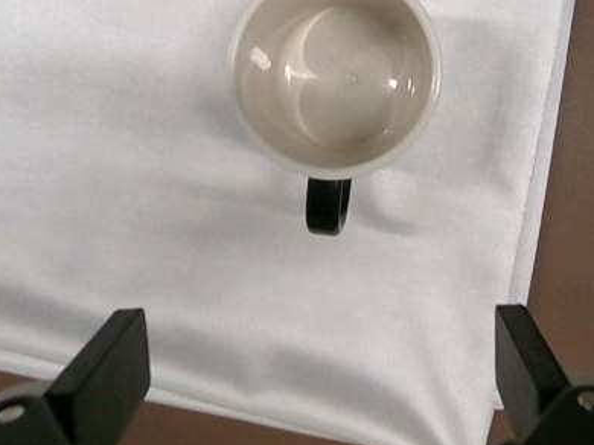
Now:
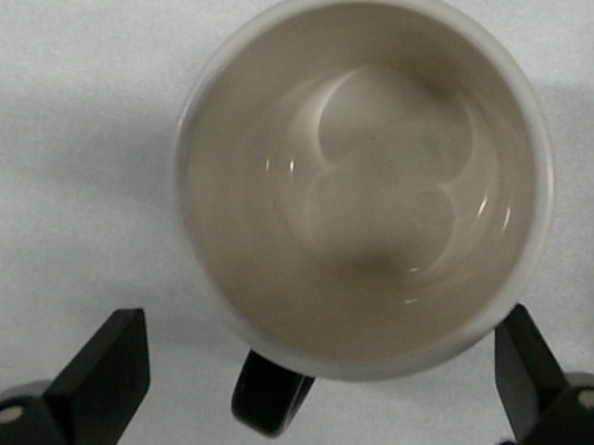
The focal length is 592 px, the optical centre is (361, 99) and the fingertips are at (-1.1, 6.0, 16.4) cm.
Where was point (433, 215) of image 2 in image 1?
[378, 102]
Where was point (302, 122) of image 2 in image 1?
[292, 46]
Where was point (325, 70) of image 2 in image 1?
[307, 11]
